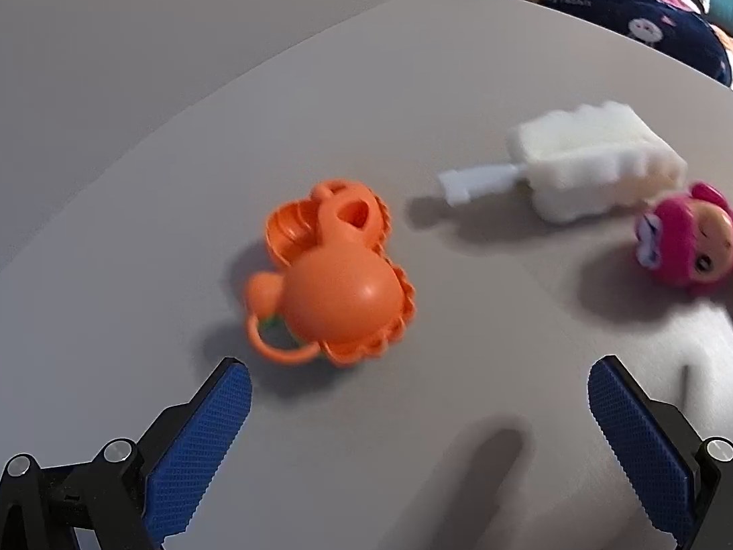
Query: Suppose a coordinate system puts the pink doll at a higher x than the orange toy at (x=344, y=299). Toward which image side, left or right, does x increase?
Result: right
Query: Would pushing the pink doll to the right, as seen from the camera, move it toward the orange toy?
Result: no
